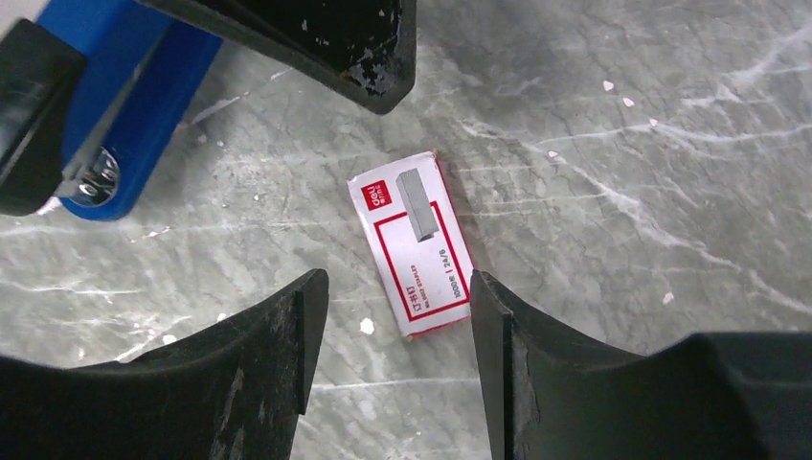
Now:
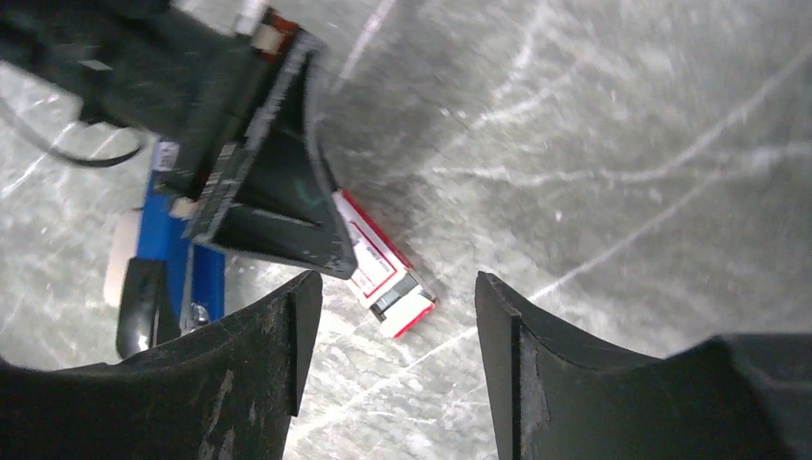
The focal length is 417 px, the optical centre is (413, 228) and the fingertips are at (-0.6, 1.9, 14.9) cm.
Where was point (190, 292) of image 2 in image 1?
[106, 129]
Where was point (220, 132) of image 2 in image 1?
out of view
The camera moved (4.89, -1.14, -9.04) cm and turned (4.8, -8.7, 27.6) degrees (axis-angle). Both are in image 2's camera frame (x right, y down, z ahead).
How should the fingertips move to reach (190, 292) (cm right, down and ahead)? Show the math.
Match in image 1: (106, 129)
Lens distortion: small
With the camera's turn undone = (106, 129) rotated by (-4.8, 8.7, -27.6) degrees = (191, 295)
Shift in y = 295 - 292 = 3 px, too small to triangulate
Estimated depth ~ 27.7 cm
Right of the camera ~ -15.0 cm
Down from the camera ~ 4.3 cm
Offset = (right, down, depth) - fingertips = (-15.0, 4.3, 27.7) - (-0.6, 1.9, 14.9) = (-14.4, 2.4, 12.8) cm
Between the fingers? no
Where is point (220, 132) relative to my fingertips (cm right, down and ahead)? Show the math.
Match in image 1: out of view, so can't triangulate
Estimated depth ~ 16.5 cm
Right of the camera = (x - centre x) * depth / focal length = (220 - 413) * 16.5 / 417 = -7.6 cm
Down from the camera = (y - centre y) * depth / focal length = (132 - 228) * 16.5 / 417 = -3.8 cm
Offset = (right, down, depth) - fingertips = (-7.6, -3.8, 16.5) - (-0.6, 1.9, 14.9) = (-7.0, -5.7, 1.6) cm
Between the fingers? no
